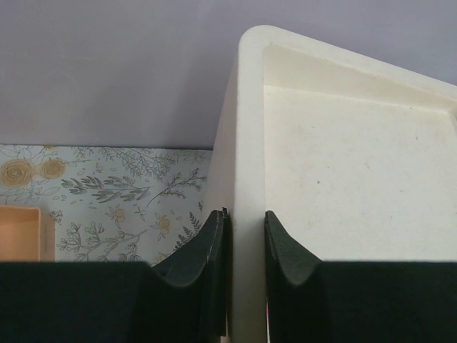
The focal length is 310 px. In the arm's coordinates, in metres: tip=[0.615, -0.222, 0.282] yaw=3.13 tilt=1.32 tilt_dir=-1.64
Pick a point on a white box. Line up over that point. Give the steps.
White box: pixel (355, 149)
Spot straight below the gripper: (246, 213)
Offset right in the image ≈ 0.076 m
Offset up in the image ≈ 0.054 m
Image right, in the arm's axes = (cos(yaw), sin(yaw)) = (cos(3.13), sin(3.13)) = (-1.000, 0.012)
Image up, in the arm's axes = (-sin(yaw), cos(yaw)) = (-0.012, -1.000)
Move = offset right × image right + offset up × image up = 0.076 × (-1.000, 0.012) + 0.054 × (-0.012, -1.000) = (-0.077, -0.053) m
New position = tip + move = (0.615, -0.222) + (-0.077, -0.053) = (0.538, -0.275) m
Distance to move = √((-0.077)² + (-0.053)²) = 0.093 m
Lined up already (within 0.02 m)? 0.093 ≥ 0.02, so no
